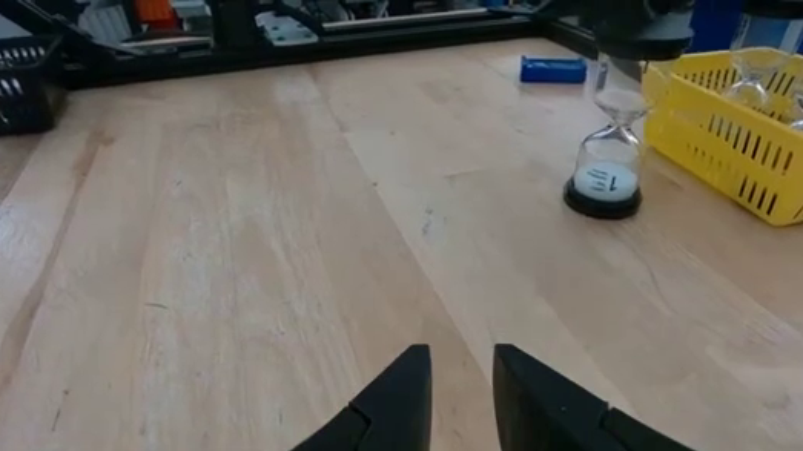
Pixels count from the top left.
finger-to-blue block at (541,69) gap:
443 millimetres
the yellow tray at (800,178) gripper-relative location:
Right by 191 millimetres, up by 13 millimetres, forward by 163 millimetres
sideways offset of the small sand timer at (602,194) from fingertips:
Right by 98 millimetres
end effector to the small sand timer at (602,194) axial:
192 millimetres
